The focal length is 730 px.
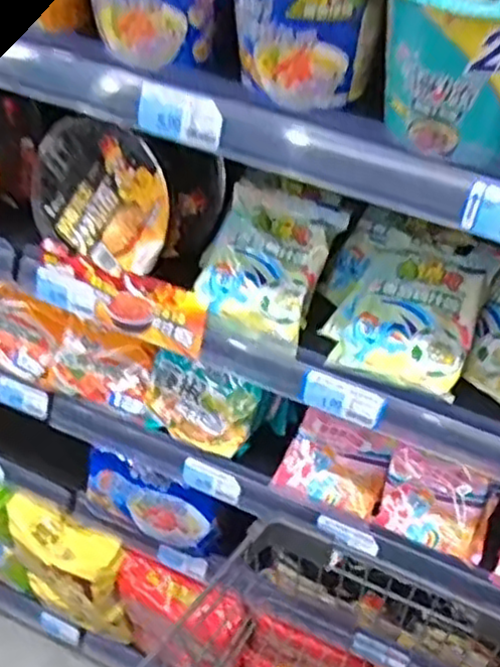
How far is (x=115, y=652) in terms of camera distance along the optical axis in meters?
1.342

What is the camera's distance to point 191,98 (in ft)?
2.006

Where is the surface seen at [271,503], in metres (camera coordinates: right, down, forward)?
(0.027, 0.207, 0.890)

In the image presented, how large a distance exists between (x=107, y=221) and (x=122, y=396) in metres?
0.243

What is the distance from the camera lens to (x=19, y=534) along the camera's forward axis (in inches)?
46.00

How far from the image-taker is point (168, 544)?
1034 mm

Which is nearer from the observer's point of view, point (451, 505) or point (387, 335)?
point (387, 335)

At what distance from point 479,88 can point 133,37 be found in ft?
0.946

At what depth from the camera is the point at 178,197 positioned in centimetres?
82.7

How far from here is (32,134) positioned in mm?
864

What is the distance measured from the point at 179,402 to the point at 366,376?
0.959ft

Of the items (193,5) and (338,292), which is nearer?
(193,5)

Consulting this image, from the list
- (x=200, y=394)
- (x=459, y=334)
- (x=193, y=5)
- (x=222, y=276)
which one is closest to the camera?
(x=193, y=5)

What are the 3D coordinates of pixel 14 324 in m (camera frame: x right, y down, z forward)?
(-0.308, -0.011, 1.007)

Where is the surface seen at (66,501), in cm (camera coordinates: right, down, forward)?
(-27.5, 25.5, 114.4)

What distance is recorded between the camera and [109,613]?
1.205 meters

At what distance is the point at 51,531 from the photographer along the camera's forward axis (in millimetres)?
1166

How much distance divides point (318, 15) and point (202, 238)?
342 millimetres

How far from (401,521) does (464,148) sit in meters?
0.466

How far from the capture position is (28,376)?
99.3 cm

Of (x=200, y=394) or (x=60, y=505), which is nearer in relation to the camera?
(x=200, y=394)

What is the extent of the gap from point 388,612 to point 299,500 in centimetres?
18.6

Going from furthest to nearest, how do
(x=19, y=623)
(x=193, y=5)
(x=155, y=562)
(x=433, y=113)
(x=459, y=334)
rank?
(x=19, y=623)
(x=155, y=562)
(x=459, y=334)
(x=193, y=5)
(x=433, y=113)
